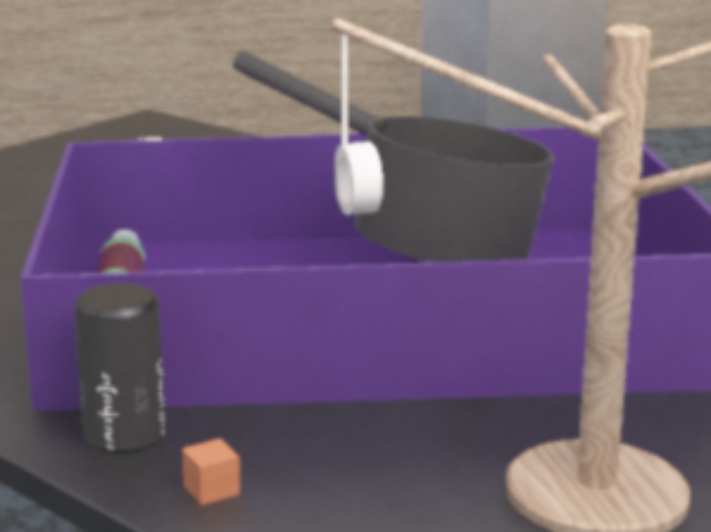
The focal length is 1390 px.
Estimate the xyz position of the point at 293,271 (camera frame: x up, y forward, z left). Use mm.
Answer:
(-5, 1133, 51)

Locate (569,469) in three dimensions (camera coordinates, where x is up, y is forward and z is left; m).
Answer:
(-0.149, 1.050, -0.156)

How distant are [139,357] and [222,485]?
0.120 meters

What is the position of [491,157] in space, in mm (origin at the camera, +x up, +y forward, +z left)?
(105, 1374, -130)

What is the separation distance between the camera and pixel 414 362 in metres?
1.173

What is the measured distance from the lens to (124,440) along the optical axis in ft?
3.544

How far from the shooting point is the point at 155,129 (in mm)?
1978

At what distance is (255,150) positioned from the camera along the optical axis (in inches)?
59.12

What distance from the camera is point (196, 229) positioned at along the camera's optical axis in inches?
60.12

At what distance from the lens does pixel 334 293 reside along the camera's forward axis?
1.143m

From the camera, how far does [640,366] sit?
119.4 cm

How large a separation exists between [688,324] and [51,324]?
525mm

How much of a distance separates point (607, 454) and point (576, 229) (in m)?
0.588

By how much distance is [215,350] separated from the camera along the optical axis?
1.152 m

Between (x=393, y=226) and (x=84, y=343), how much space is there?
12.76 inches

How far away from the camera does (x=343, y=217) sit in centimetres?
153.9
